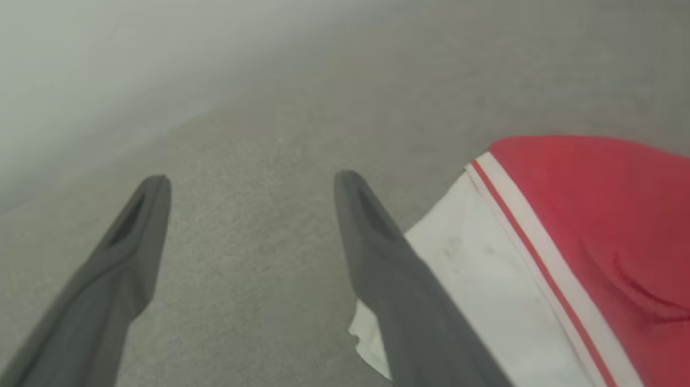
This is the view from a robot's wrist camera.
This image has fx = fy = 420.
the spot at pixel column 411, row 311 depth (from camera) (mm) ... 69
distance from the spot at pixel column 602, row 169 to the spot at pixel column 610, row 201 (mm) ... 22
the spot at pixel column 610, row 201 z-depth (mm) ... 263
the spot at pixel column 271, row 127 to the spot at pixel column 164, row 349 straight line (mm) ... 178
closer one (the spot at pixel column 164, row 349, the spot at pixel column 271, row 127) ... spot at pixel column 164, row 349
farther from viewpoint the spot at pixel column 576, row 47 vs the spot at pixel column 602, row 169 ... spot at pixel column 576, row 47
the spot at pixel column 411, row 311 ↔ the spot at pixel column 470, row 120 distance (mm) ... 263
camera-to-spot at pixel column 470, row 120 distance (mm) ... 310
